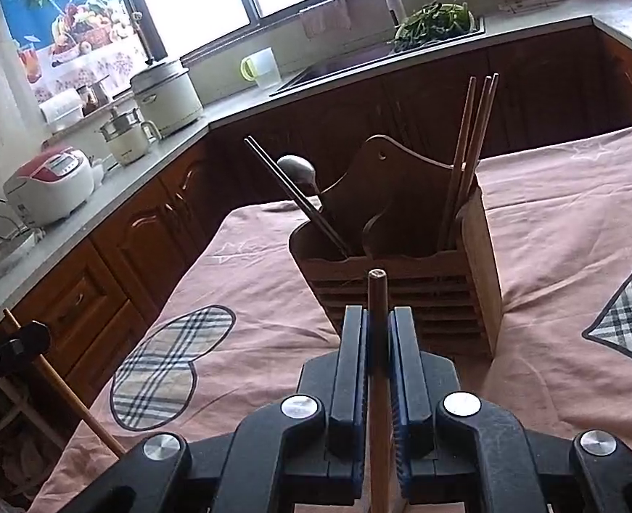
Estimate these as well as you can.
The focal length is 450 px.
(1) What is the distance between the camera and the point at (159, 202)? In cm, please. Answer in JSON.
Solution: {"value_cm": 142.0}
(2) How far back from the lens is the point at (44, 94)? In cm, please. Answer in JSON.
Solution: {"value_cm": 166.9}
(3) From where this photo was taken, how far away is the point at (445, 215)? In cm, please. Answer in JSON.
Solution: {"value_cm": 33.7}
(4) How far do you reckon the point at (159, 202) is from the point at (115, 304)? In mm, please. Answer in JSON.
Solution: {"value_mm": 381}
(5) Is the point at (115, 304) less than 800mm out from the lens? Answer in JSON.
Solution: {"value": false}
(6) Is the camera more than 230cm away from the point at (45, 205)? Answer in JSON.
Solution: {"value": false}
